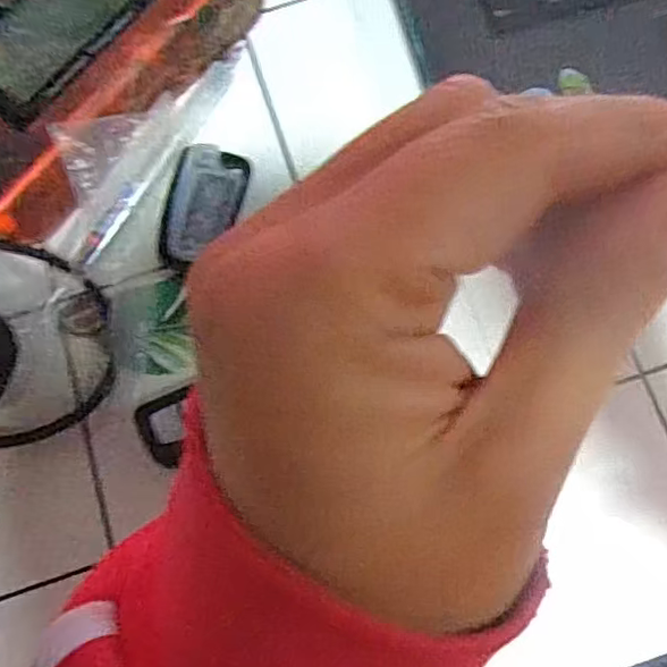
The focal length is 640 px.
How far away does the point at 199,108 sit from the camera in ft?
1.079

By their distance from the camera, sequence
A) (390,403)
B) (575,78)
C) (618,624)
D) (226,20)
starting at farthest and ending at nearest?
1. (226,20)
2. (575,78)
3. (618,624)
4. (390,403)

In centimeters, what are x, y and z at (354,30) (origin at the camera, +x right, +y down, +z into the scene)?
(1.4, -15.0, 34.0)

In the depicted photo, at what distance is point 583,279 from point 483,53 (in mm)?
254

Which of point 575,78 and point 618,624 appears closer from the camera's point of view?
point 618,624

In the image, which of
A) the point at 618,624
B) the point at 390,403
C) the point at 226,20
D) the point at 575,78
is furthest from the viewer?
the point at 226,20

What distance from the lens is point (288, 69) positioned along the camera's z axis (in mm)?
338

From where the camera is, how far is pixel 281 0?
35.1 centimetres

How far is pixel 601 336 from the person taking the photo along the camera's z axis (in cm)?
8.7

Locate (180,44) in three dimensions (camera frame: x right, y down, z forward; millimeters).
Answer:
(-65, -127, 314)

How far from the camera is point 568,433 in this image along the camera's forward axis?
86 mm

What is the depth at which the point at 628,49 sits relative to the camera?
287 millimetres

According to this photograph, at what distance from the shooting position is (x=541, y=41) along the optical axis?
0.300m

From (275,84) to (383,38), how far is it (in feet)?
0.193

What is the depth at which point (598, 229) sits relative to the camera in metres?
0.084

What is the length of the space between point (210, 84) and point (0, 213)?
112 millimetres

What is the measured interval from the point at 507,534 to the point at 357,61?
11.69 inches

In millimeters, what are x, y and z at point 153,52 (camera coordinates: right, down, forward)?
(-76, -121, 309)

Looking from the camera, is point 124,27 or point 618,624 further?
point 124,27

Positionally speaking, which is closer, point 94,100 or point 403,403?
point 403,403

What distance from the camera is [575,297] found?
85 millimetres

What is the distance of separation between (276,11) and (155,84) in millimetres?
80

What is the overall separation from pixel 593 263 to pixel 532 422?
0.075 ft
